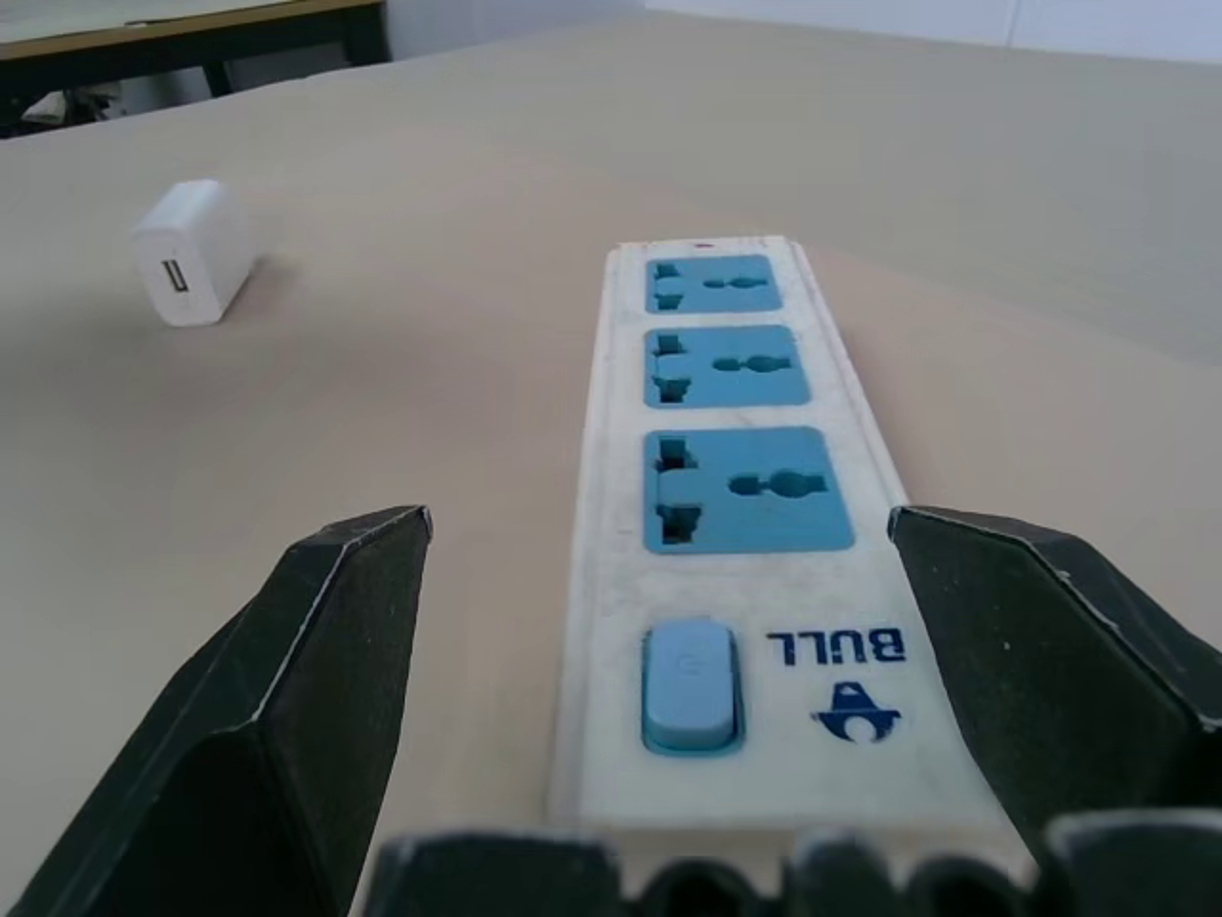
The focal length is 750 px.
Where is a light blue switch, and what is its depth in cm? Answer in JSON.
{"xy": [690, 711], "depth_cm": 9.2}
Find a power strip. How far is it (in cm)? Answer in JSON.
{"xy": [753, 686], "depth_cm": 9.6}
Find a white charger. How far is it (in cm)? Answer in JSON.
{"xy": [193, 243], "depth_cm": 25.8}
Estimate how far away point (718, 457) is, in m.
0.141
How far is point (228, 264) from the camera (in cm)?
28.3
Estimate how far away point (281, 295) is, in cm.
29.3
